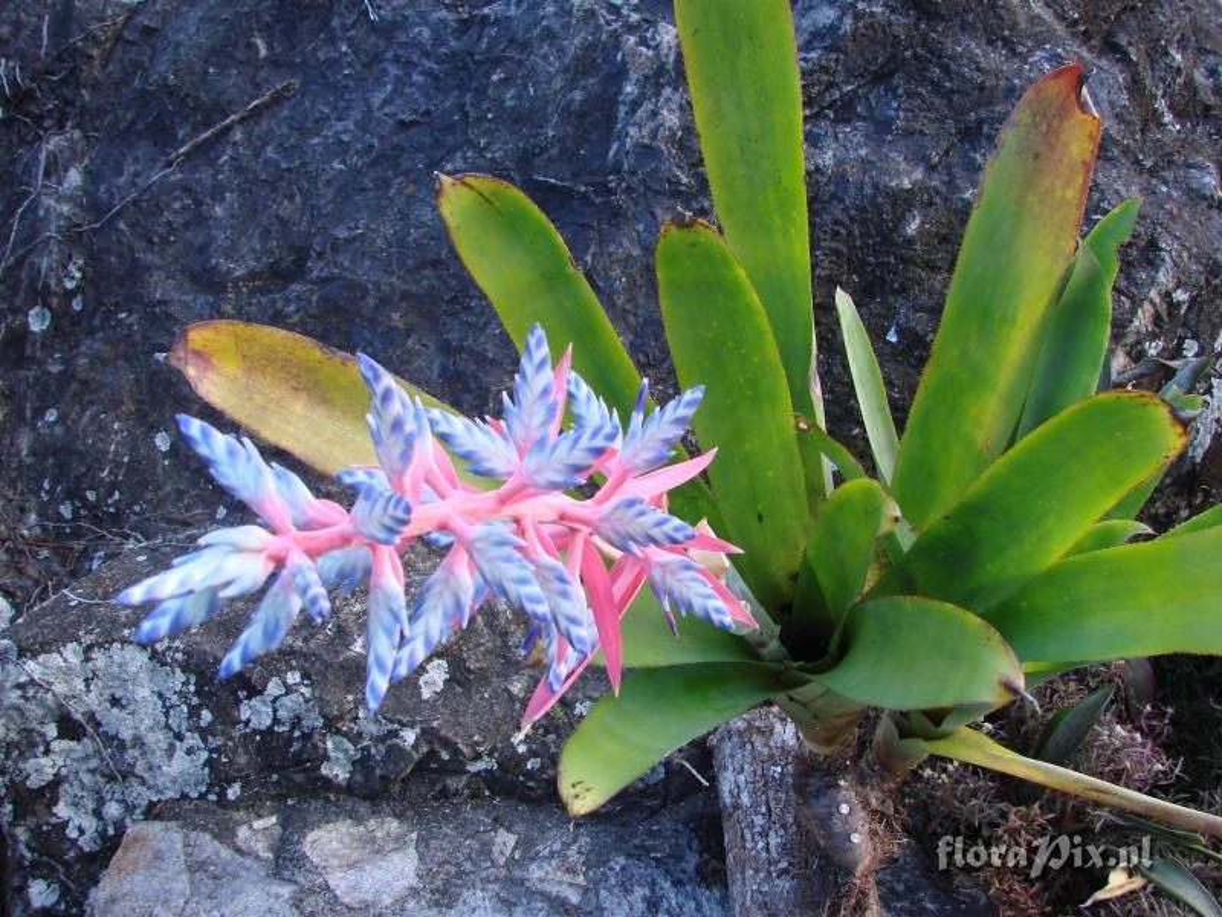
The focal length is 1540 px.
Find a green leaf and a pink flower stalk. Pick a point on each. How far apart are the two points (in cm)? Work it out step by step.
Green leaf: pixel (998, 298), depth ~ 85.9 cm
Pink flower stalk: pixel (469, 523), depth ~ 62.3 cm
Gap across the image ~ 29.6 cm
Depth gap = 85.9 - 62.3 = 23.6 cm
Distance = sqrt(gap across the image**2 + depth gap**2) = sqrt(29.6**2 + 23.6**2) = 37.9 cm
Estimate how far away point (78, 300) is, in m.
1.190
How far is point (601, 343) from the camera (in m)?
0.886
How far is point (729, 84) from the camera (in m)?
0.863
